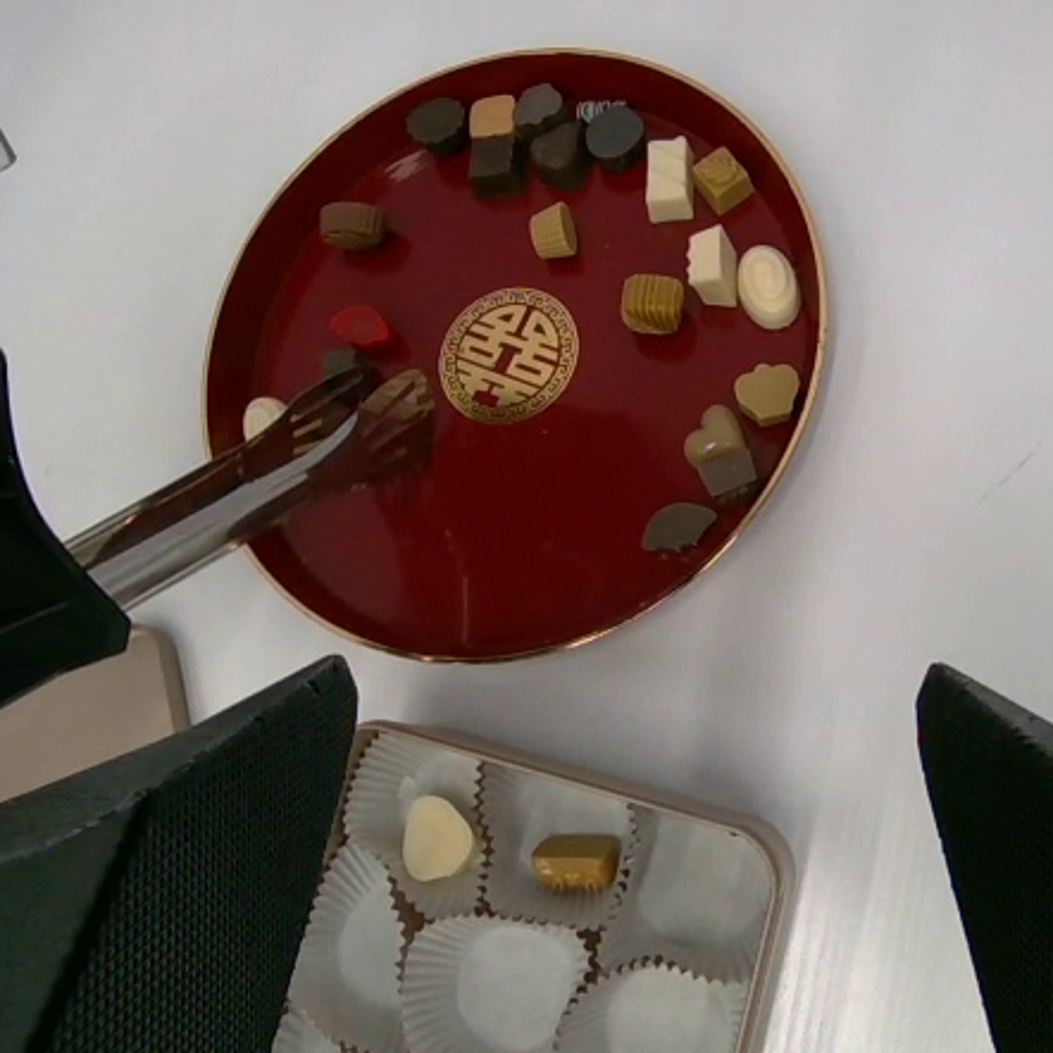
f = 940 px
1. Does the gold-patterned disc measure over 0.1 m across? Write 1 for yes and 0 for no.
0
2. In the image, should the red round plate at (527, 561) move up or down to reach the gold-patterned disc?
up
